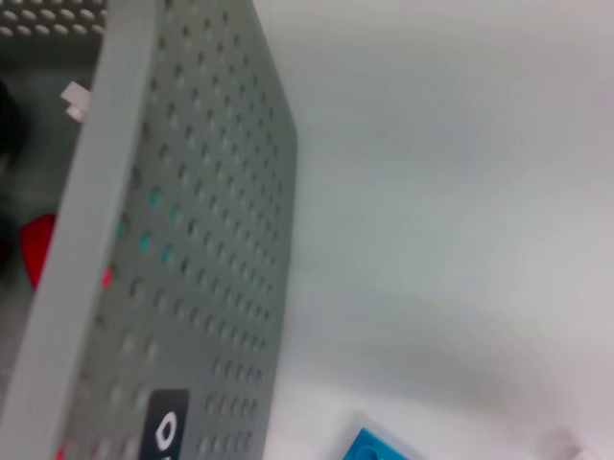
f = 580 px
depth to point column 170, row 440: 0.138m.
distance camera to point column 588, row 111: 0.243m.
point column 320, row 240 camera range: 0.250m.
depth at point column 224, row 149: 0.163m.
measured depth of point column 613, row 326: 0.217m.
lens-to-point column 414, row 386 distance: 0.225m.
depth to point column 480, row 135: 0.250m.
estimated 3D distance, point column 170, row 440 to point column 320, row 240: 0.127m.
